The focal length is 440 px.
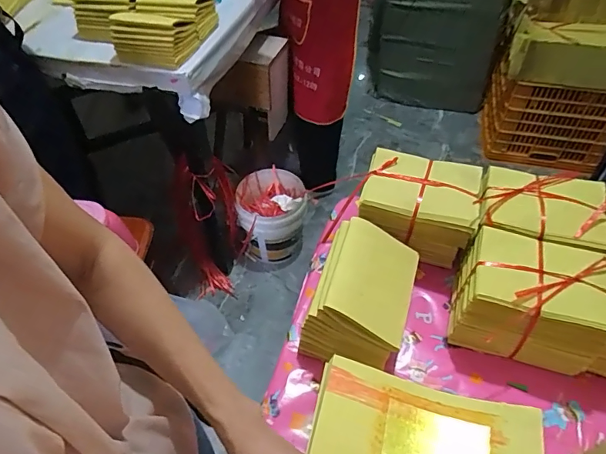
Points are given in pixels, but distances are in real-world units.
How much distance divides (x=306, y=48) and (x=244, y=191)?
0.544m

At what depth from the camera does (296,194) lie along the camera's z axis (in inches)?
61.85

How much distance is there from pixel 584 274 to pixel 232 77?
1.194 metres

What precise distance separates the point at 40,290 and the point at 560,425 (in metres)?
0.614

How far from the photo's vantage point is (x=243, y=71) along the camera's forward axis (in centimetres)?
141.5

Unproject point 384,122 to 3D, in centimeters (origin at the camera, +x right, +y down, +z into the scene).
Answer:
(38.2, -49.3, 209.9)

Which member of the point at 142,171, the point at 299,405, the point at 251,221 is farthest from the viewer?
the point at 142,171

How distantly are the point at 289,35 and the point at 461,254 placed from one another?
1108 millimetres

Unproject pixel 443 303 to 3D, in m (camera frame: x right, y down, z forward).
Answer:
(0.211, 0.116, 0.679)

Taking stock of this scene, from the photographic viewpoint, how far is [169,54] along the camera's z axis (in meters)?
0.962

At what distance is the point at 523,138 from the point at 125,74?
1495mm

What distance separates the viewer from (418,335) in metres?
0.646

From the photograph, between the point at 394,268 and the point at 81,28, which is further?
the point at 81,28

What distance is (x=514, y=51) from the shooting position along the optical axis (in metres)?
1.623

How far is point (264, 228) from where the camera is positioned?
1458 mm

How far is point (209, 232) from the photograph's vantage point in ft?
5.454

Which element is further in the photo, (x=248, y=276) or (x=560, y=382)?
(x=248, y=276)

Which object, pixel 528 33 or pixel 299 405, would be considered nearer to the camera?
pixel 299 405

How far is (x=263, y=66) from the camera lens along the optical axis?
1385 millimetres

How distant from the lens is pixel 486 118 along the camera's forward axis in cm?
199.9

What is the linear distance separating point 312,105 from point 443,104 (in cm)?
77.8

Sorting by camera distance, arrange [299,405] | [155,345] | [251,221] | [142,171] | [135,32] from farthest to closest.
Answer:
1. [142,171]
2. [251,221]
3. [135,32]
4. [299,405]
5. [155,345]

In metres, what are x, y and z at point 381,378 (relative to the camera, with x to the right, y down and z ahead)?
(0.091, 0.177, 0.518)
